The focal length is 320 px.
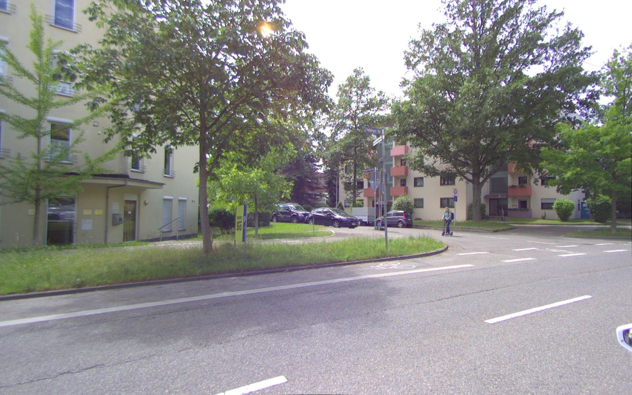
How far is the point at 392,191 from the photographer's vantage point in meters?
45.0

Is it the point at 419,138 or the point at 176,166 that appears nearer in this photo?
the point at 176,166

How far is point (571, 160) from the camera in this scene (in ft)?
66.4

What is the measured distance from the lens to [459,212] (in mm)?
38631

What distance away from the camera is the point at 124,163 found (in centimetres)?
1488

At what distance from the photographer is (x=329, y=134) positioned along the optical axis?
3781cm

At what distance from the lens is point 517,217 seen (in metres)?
36.7

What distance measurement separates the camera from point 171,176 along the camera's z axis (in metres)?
20.5

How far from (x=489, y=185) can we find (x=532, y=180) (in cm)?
494

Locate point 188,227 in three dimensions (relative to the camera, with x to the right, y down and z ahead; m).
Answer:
(-9.04, 1.84, 22.50)

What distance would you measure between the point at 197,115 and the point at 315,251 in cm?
491

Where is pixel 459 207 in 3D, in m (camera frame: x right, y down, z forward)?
(16.83, 0.88, 38.65)

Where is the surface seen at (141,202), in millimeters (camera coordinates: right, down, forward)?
(-9763, 132, 17867)

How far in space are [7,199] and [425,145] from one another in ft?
114

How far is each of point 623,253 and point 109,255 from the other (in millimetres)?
16161

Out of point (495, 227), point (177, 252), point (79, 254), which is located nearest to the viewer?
point (79, 254)

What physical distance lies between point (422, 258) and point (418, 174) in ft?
114

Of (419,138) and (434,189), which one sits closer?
(419,138)

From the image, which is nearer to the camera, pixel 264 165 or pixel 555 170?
pixel 264 165

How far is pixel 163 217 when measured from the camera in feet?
65.5

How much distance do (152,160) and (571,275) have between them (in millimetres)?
19505

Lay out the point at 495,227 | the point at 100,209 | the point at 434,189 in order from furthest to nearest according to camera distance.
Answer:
the point at 434,189 > the point at 495,227 > the point at 100,209

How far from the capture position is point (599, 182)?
62.9ft
